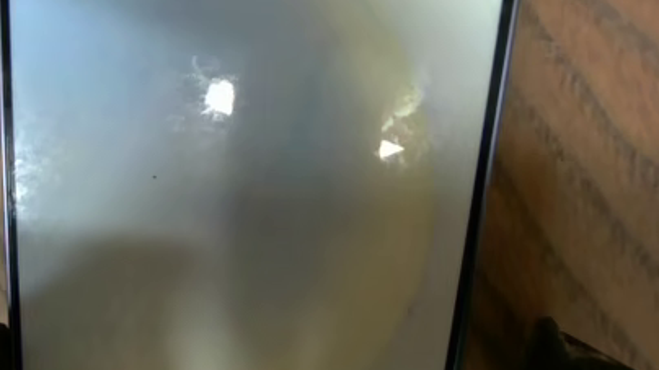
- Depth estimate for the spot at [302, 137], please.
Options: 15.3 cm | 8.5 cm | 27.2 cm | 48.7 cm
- 8.5 cm
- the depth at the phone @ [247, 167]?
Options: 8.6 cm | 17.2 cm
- 8.6 cm
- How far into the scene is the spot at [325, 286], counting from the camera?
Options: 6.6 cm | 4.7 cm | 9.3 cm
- 9.3 cm
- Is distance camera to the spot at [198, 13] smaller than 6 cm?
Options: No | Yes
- No
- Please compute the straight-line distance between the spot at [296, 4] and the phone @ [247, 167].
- 2.7 cm
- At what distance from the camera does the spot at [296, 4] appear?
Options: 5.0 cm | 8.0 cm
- 8.0 cm
